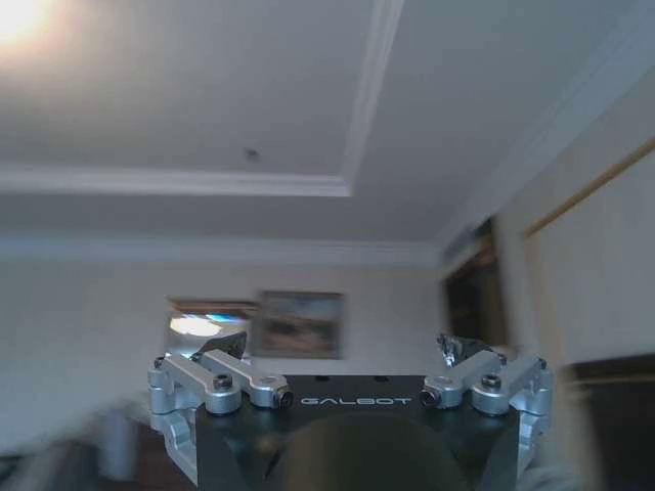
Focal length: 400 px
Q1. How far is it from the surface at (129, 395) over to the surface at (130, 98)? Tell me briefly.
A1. Approximately 2.46 m.

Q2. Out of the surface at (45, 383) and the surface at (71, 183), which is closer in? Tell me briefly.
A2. Closer: the surface at (71, 183)

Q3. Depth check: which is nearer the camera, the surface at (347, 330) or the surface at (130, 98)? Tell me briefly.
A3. the surface at (130, 98)

